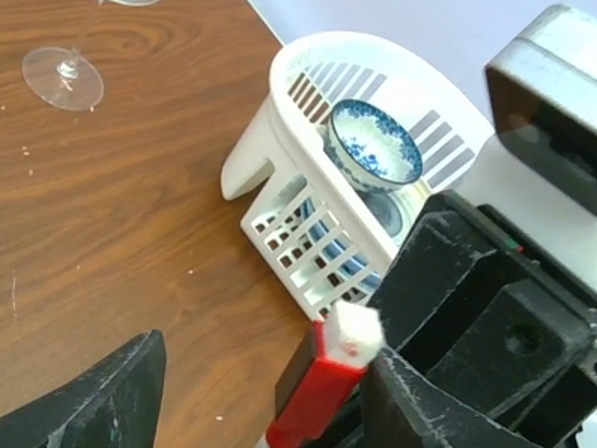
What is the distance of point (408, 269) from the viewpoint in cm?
16.8

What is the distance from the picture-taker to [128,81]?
643 mm

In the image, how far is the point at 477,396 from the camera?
0.499 feet

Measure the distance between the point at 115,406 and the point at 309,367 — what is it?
3.9 cm

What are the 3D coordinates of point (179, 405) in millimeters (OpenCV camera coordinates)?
(-99, 151, 481)

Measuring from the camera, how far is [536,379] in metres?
0.144

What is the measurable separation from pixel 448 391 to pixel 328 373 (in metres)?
0.052

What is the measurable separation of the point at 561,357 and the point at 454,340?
0.035 metres

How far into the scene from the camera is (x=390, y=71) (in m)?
0.703

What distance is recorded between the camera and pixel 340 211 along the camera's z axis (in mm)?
502

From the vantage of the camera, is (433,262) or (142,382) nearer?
(142,382)

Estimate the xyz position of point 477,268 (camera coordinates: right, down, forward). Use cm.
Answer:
(4.9, 1.2, 16.1)

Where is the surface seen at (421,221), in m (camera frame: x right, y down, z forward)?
(0.035, -0.001, 0.169)

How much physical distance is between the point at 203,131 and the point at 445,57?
34.9cm

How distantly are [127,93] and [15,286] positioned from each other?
261 millimetres

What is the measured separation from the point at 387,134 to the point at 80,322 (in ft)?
1.298

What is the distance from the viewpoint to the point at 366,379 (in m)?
0.131

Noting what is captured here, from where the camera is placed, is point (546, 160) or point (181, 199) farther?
point (181, 199)

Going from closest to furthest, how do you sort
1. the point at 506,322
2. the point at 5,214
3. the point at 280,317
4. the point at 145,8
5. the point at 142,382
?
the point at 142,382
the point at 506,322
the point at 5,214
the point at 280,317
the point at 145,8

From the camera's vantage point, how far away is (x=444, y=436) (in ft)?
0.269

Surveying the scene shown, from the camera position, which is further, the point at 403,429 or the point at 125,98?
the point at 125,98

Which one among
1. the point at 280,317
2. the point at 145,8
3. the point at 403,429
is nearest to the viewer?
the point at 403,429

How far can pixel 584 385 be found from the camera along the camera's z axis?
0.533 ft
